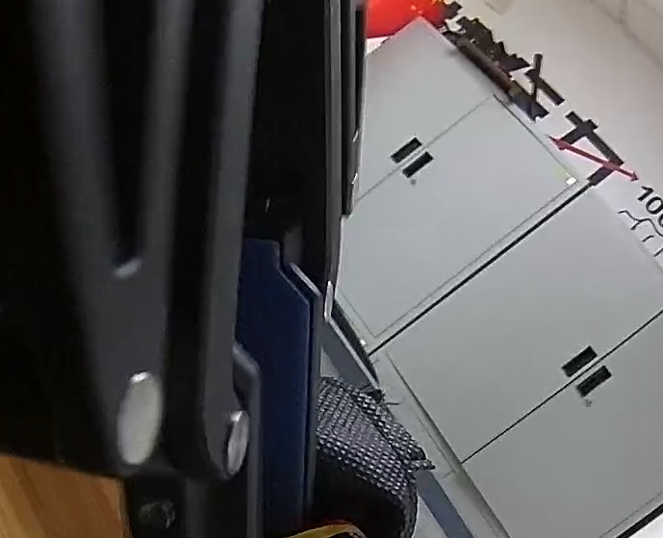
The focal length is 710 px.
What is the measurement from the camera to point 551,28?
384.7 cm

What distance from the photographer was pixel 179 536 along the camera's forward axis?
0.094 metres

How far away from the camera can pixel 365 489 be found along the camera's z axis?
11.8 cm

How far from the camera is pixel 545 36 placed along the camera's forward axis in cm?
384.1

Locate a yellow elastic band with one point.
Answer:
(334, 528)

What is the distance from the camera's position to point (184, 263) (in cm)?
7.5
